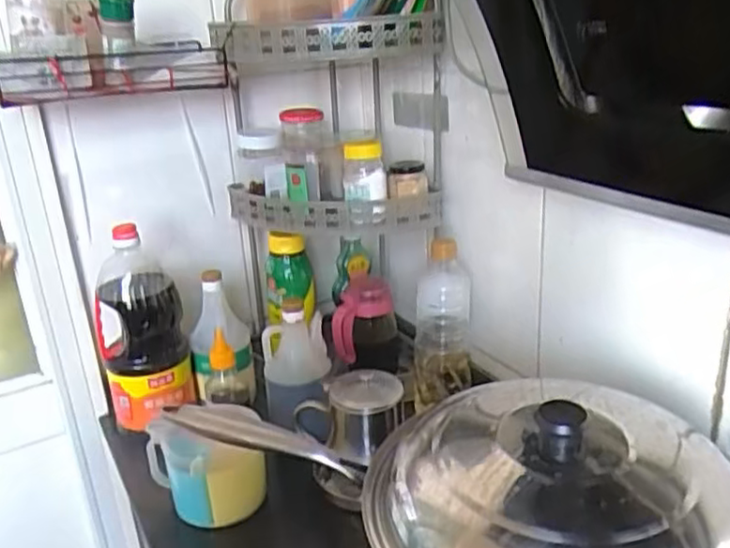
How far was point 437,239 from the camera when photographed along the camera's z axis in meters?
0.873

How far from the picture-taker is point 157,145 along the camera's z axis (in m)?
0.884

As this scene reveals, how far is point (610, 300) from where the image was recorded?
2.558ft

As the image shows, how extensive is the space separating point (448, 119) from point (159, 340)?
18.87 inches

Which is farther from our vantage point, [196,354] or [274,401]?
[196,354]

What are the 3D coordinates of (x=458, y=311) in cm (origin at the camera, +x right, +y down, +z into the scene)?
(12.4, 4.9, 88.7)

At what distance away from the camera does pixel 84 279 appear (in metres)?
0.950

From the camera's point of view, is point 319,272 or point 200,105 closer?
point 200,105

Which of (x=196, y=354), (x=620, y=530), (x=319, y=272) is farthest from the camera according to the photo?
(x=319, y=272)

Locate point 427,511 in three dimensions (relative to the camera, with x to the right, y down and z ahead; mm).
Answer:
(51, 196, 550)

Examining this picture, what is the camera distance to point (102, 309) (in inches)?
34.96

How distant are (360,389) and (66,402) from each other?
494mm

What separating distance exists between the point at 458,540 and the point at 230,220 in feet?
2.030

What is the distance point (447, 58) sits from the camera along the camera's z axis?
0.827m

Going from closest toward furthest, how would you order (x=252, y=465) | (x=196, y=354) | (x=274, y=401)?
(x=252, y=465), (x=274, y=401), (x=196, y=354)

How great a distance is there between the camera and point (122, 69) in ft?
2.533

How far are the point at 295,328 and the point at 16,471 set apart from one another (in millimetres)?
503

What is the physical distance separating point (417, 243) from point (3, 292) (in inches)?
23.85

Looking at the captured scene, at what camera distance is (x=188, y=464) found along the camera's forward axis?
0.728 m

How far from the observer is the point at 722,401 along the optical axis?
632mm

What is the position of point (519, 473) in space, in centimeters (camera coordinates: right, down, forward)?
(11.5, 14.9, 49.8)

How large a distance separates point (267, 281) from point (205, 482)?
332mm

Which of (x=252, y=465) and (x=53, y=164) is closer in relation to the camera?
(x=252, y=465)
